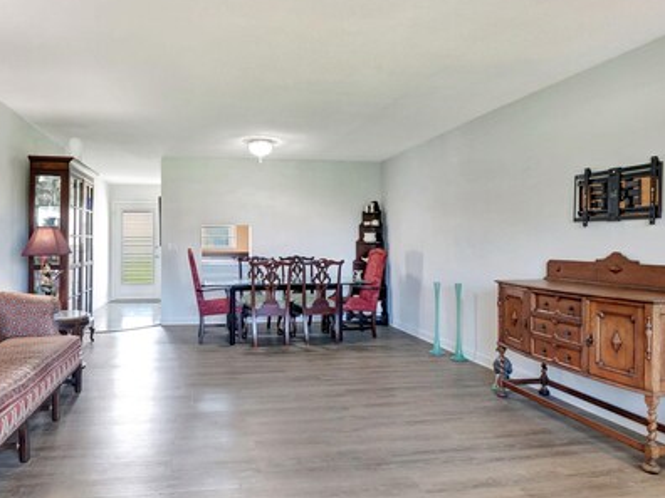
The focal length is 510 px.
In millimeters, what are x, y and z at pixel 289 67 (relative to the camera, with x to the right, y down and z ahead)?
(-313, -1266, 3564)

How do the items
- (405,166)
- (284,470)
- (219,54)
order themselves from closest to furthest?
(284,470), (219,54), (405,166)

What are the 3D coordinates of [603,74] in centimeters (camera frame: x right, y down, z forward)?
(183, -120, 379)

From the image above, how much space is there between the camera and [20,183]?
464 centimetres

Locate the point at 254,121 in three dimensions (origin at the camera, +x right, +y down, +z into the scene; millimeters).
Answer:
(-798, -1278, 5063)

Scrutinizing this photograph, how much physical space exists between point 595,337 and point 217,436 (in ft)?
7.71

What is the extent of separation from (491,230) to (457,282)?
83 cm

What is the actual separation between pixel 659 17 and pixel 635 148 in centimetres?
81

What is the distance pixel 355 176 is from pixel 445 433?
493 cm

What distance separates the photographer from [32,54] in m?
3.12

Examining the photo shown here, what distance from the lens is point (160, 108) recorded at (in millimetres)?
4433

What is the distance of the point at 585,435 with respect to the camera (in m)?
3.50

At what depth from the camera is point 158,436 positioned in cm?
308

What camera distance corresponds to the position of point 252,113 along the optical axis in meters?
4.74

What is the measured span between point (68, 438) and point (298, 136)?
393cm

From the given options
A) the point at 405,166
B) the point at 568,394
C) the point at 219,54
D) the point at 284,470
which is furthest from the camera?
the point at 405,166

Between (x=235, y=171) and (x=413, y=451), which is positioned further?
(x=235, y=171)

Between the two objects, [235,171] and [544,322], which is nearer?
[544,322]

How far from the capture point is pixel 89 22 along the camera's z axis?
2717 millimetres

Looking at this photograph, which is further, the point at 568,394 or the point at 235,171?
the point at 235,171

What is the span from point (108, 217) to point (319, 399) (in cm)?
721

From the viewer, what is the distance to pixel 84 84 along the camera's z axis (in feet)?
12.2

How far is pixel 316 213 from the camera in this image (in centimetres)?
759
